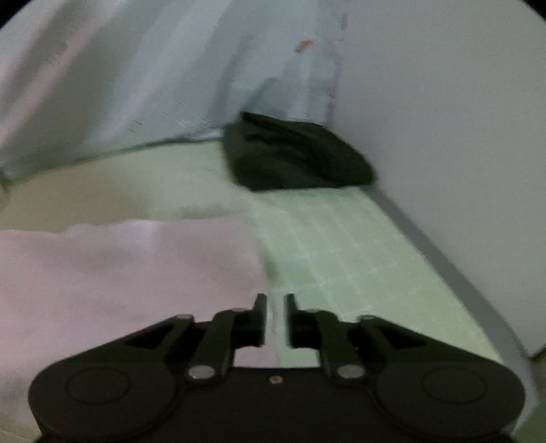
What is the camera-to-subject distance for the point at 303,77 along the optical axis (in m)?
0.53

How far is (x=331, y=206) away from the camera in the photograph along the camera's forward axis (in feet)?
1.32

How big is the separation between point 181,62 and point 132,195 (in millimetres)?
300

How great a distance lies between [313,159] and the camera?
41.3cm

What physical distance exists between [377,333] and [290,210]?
0.32 metres

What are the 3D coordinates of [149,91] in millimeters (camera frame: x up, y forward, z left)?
(320, 426, 273)

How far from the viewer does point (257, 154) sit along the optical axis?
38.9 centimetres

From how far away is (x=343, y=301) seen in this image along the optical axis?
268mm

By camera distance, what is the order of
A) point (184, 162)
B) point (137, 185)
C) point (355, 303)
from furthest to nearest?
1. point (184, 162)
2. point (137, 185)
3. point (355, 303)

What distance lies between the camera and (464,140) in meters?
0.27

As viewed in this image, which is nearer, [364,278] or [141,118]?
[364,278]

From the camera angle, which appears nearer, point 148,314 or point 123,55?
point 148,314

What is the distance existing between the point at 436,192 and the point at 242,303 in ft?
1.11

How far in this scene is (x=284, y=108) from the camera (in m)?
0.58

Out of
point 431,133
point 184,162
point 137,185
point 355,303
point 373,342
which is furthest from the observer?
point 184,162

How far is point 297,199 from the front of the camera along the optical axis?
40.7 centimetres

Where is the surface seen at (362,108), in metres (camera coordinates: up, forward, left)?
(0.277, 0.458, -0.180)

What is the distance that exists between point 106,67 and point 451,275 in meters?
0.74

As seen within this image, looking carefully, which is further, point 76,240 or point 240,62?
point 240,62

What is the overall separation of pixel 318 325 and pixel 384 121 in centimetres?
46.0

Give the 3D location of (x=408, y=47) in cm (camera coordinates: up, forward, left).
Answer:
(33.9, 30.3, -23.1)

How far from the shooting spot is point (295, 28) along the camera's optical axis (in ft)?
1.40

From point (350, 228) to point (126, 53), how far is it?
555mm
